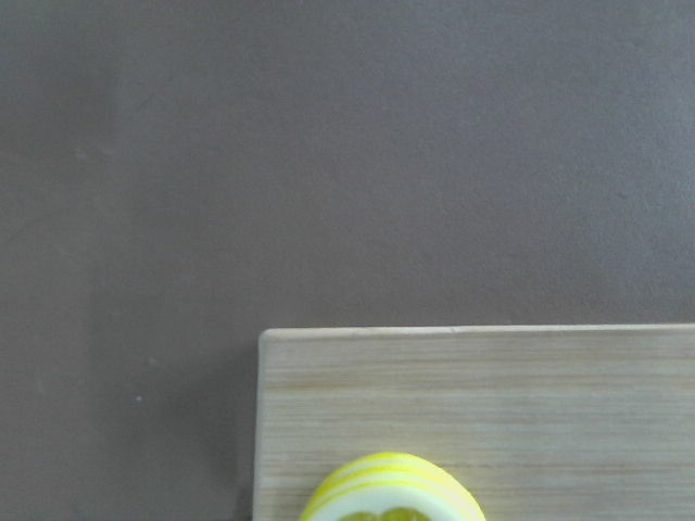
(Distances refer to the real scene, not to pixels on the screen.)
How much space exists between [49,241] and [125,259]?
33 millimetres

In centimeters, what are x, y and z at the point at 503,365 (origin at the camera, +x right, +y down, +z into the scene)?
(5.0, 3.5, 16.4)

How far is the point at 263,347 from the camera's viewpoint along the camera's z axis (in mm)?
171

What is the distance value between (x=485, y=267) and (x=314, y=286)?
0.064 m

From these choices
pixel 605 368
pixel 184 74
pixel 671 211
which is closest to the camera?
pixel 605 368

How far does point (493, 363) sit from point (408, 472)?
0.149 feet

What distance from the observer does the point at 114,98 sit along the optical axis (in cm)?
20.9

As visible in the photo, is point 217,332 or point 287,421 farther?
point 217,332

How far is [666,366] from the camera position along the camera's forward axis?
0.528 feet

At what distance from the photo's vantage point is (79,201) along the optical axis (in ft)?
0.661

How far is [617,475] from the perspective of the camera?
0.156 meters

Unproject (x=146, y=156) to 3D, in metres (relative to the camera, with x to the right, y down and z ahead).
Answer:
(-0.082, -0.041, 0.203)

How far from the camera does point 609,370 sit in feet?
0.531

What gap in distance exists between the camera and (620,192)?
18.8 centimetres

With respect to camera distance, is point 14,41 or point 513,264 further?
point 14,41

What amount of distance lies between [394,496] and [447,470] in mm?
29

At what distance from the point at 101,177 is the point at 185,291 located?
6.0cm

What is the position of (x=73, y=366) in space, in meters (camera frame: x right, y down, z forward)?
(-0.104, 0.041, 0.190)

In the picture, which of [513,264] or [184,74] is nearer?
[513,264]

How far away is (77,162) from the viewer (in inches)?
8.06

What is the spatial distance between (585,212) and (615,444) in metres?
0.082

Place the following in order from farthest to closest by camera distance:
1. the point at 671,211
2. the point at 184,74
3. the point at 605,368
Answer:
the point at 184,74
the point at 671,211
the point at 605,368

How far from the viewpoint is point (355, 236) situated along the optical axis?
0.192m
